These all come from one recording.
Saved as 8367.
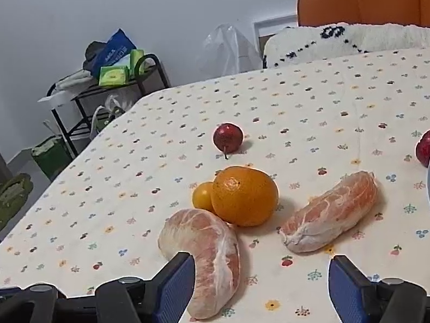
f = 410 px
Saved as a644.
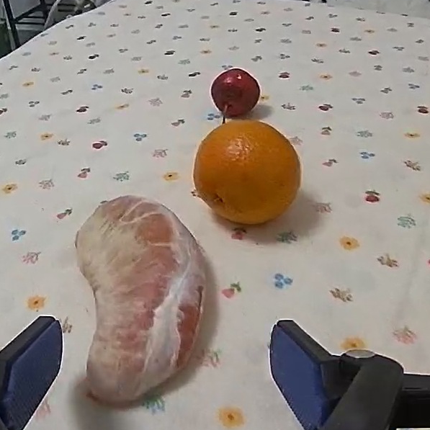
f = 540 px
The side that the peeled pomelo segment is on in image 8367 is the right.
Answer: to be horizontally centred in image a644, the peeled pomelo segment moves right.
